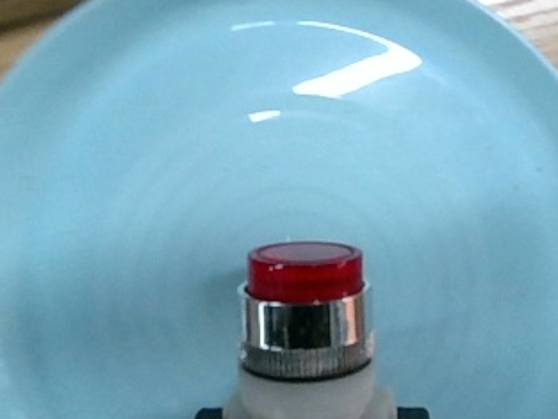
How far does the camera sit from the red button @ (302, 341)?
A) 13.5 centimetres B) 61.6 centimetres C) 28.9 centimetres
A
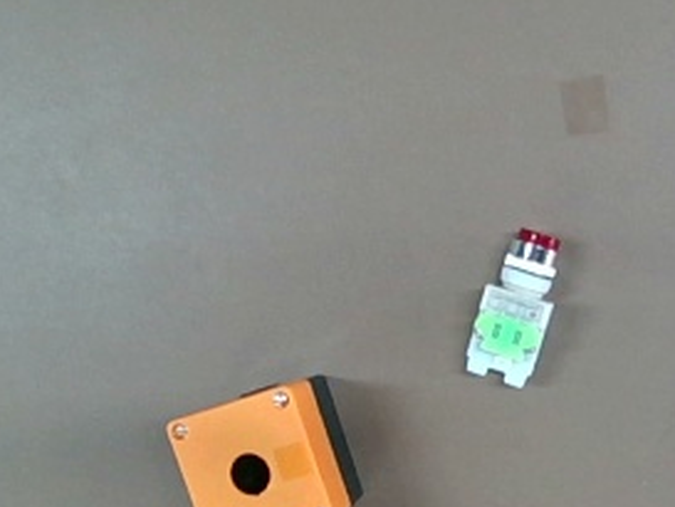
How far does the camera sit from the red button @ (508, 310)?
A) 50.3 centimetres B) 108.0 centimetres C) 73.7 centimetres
A
